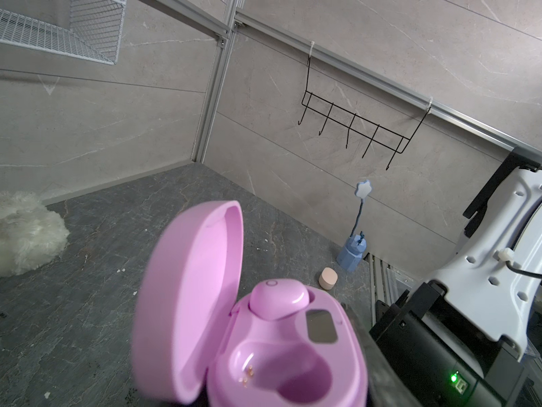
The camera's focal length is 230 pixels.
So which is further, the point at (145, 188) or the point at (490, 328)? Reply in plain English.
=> When the point at (145, 188) and the point at (490, 328) are compared by camera distance, the farther is the point at (145, 188).
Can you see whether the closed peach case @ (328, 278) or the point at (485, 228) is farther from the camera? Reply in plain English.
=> Comparing how far the closed peach case @ (328, 278) and the point at (485, 228) are from the camera, the farther is the closed peach case @ (328, 278).
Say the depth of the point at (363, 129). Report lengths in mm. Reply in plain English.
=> Along the camera's viewing axis, the point at (363, 129) is 679 mm out.
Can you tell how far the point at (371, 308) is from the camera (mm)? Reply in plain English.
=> The distance between the lens and the point at (371, 308) is 582 mm.
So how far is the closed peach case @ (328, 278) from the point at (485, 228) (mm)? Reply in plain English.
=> The closed peach case @ (328, 278) and the point at (485, 228) are 424 mm apart.
